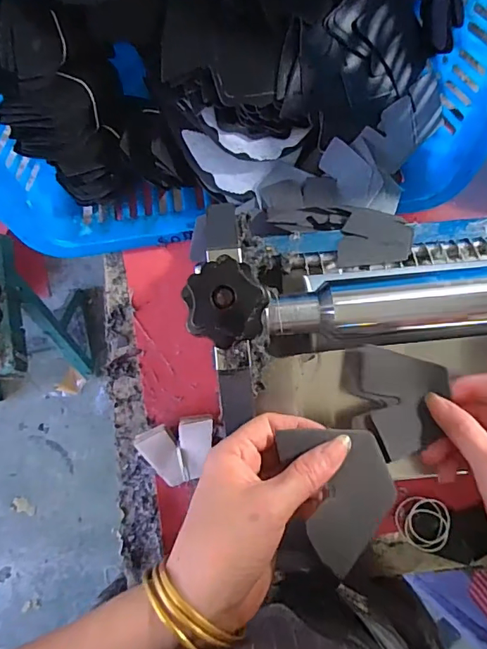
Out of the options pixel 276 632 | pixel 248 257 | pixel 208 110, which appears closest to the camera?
pixel 276 632

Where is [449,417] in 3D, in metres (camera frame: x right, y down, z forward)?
(0.134, 0.060, 0.314)

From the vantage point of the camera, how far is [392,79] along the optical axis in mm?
488

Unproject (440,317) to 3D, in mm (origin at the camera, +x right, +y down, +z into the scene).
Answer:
(167, -6, 406)

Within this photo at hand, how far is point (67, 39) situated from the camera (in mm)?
453

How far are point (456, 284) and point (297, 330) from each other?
162mm

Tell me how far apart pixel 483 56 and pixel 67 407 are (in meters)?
1.179

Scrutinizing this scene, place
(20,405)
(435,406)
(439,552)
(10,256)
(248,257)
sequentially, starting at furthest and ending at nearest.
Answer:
1. (20,405)
2. (10,256)
3. (439,552)
4. (248,257)
5. (435,406)

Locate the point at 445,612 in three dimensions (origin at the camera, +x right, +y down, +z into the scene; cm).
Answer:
(39.7, 56.4, 96.3)

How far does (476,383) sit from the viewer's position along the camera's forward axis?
0.322 metres

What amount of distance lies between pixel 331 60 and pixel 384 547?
51.5 cm

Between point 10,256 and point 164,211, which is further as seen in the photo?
point 10,256

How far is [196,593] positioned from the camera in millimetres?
236

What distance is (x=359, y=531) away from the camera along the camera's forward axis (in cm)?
27.8

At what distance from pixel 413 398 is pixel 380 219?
18.1 centimetres

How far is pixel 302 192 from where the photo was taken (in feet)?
1.690

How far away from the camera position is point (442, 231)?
1.400 ft

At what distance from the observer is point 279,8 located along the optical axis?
0.416 m

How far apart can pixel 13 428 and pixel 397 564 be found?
1059 millimetres

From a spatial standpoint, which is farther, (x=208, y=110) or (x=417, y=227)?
(x=208, y=110)

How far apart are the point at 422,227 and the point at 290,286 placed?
0.131 metres

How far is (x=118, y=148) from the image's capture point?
50.1 centimetres

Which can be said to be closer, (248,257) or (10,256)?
(248,257)
